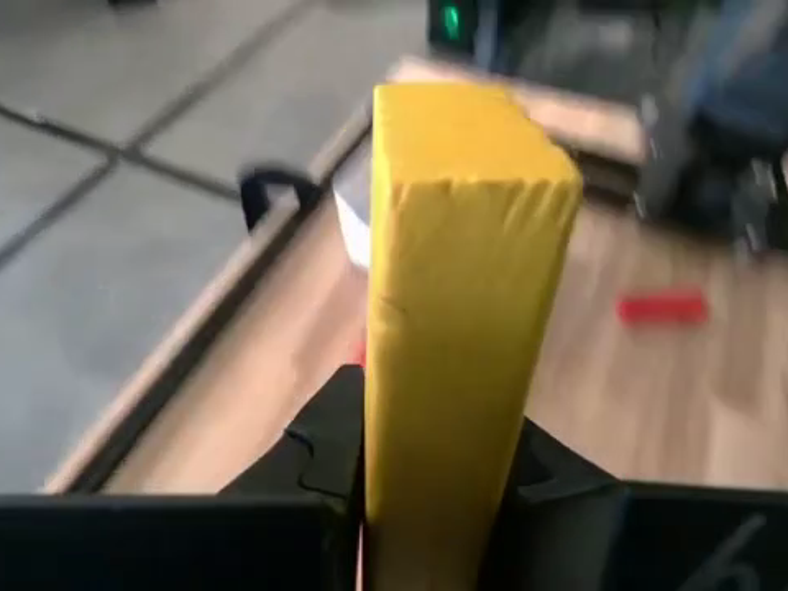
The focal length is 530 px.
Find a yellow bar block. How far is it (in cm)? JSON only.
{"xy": [475, 181], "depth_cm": 4.8}
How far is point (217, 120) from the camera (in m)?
2.28
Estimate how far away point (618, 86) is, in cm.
212.6
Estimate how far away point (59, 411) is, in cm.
143.4
